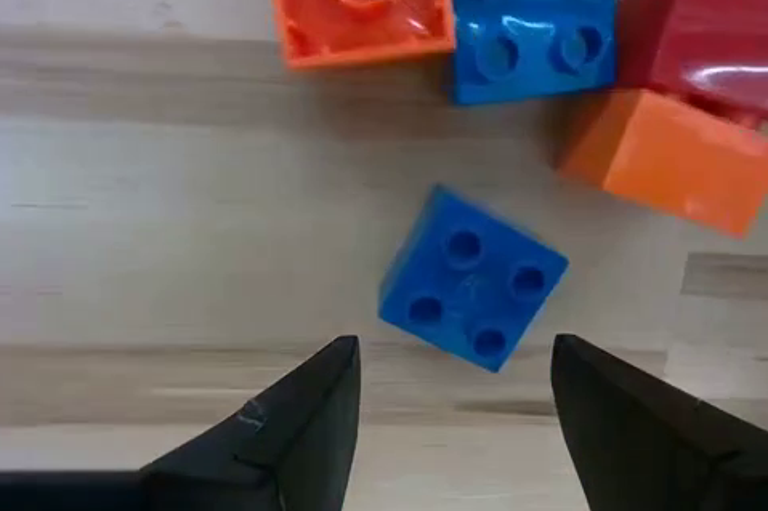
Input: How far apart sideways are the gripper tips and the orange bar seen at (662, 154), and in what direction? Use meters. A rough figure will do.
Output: Right by 0.04 meters.
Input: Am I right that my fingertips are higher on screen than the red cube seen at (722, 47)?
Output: No.
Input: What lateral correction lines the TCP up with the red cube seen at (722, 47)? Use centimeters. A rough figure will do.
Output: Right by 4 centimeters.
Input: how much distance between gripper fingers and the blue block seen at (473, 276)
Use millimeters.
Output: About 20 millimeters.
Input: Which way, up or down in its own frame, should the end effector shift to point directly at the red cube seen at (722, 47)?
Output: Up.
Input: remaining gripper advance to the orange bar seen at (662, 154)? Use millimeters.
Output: About 5 millimeters.
